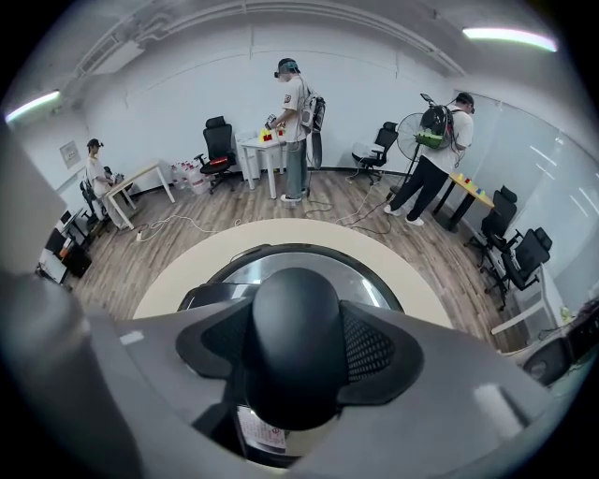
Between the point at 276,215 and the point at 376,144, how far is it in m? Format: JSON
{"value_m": 2.35}

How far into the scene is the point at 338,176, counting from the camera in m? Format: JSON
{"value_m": 2.58}

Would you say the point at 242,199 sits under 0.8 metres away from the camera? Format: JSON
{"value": false}

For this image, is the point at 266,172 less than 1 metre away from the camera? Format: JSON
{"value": false}

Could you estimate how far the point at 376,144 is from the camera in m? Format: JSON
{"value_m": 2.23}

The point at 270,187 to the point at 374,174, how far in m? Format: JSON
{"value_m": 2.24}

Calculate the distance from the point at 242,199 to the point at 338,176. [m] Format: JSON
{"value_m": 1.81}

